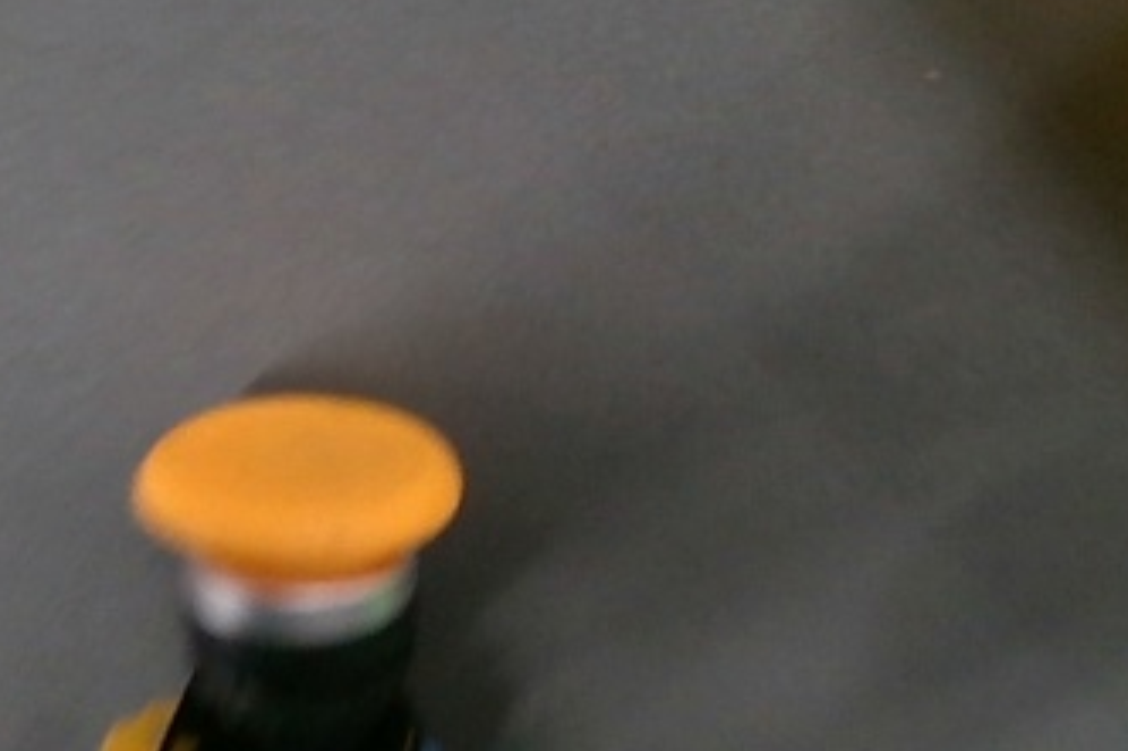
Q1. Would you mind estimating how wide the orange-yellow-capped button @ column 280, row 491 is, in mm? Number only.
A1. 38

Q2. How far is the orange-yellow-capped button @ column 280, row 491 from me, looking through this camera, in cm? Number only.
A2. 15.0

